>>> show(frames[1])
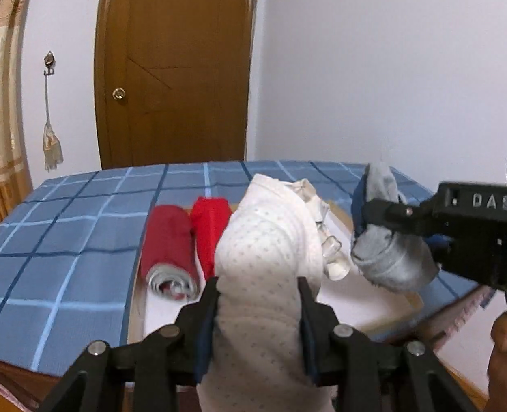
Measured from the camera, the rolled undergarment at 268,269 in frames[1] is 10.0 cm away.
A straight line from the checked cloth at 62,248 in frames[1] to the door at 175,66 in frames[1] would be 118.6 cm long.
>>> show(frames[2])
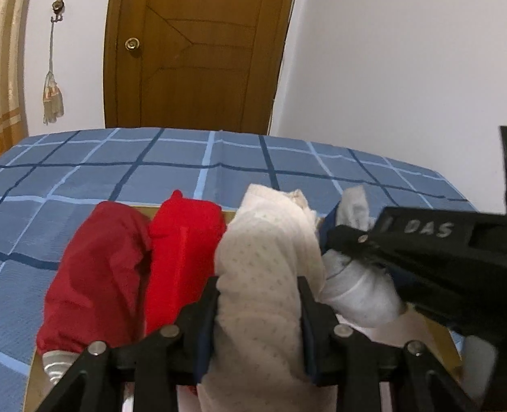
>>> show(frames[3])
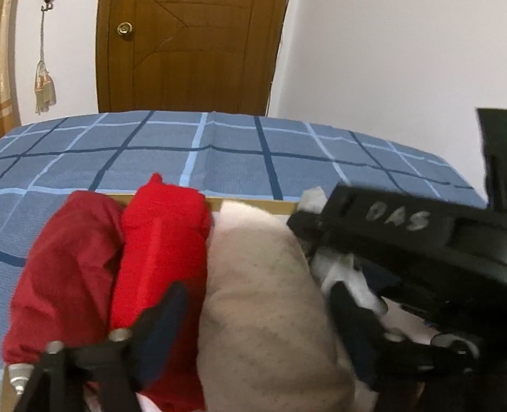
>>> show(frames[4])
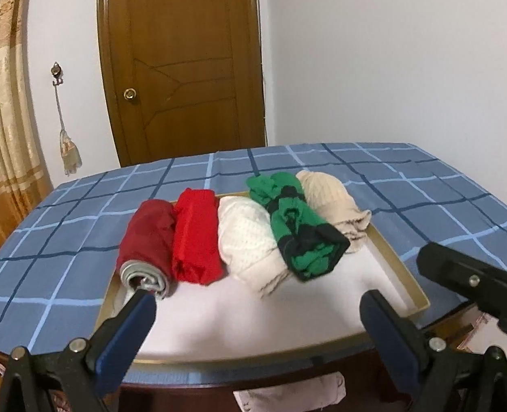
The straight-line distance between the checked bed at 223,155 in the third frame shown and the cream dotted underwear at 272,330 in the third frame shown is 27.2 cm.
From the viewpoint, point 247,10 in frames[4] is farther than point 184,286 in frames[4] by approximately 88.5 cm.
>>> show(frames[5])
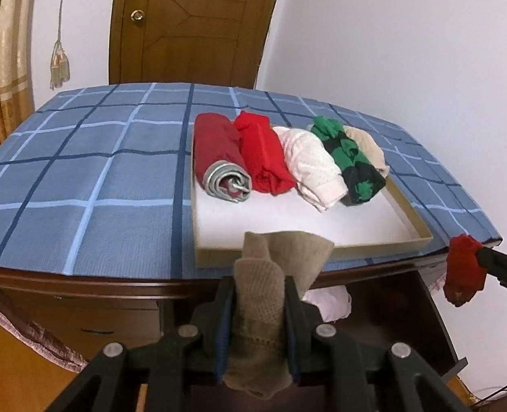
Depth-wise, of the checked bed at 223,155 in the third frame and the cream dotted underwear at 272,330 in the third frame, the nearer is the cream dotted underwear.
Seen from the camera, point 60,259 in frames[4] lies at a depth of 30.2 cm.
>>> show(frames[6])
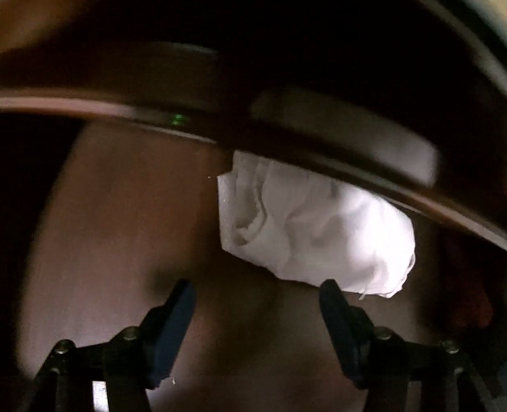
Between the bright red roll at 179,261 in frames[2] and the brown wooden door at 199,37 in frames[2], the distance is 118.8 cm.
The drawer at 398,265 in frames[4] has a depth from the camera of 22.8 cm.
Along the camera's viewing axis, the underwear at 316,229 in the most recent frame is 15.1 cm out.
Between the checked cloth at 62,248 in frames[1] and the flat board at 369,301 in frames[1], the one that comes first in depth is the flat board.
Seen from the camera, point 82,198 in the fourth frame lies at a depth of 49.0 cm.
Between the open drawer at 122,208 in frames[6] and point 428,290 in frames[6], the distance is 26.7 cm.
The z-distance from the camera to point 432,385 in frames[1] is 4.5 cm.
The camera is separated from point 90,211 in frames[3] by 14.2 cm.
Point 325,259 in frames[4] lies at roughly 22.8 cm from the camera.
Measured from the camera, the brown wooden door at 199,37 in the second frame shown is 96.6 cm away.
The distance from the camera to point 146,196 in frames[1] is 47.3 cm.
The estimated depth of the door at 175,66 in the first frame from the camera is 114.9 cm.
